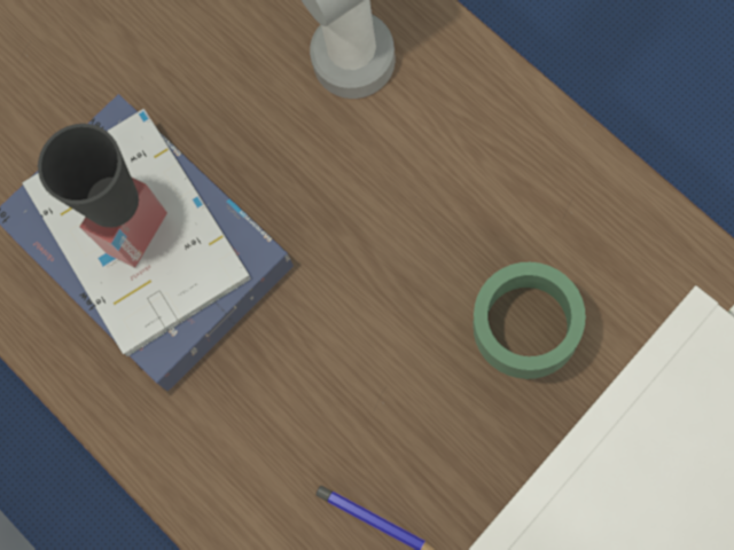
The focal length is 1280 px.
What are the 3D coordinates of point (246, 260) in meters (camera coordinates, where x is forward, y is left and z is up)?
(1.189, 0.113, 0.013)

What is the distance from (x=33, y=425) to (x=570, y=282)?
120.9 cm

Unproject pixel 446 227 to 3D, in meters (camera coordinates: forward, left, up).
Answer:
(1.234, -0.077, 0.046)

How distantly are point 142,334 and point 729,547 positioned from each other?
0.65m

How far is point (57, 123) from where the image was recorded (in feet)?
4.23

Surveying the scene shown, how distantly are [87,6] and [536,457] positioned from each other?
2.121ft

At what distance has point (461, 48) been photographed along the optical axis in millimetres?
1279

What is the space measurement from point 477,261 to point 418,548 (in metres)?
0.28

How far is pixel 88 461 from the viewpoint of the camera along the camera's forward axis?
207.3cm

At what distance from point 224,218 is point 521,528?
616 mm

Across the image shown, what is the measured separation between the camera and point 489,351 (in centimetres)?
115.3

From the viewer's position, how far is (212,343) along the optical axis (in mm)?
1211

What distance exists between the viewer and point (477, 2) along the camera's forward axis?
2227 mm

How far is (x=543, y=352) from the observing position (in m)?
1.20

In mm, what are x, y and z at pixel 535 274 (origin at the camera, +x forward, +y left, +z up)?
(1167, -154, 1)

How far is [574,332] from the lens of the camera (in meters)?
1.15

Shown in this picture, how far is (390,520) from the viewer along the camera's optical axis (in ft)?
3.83
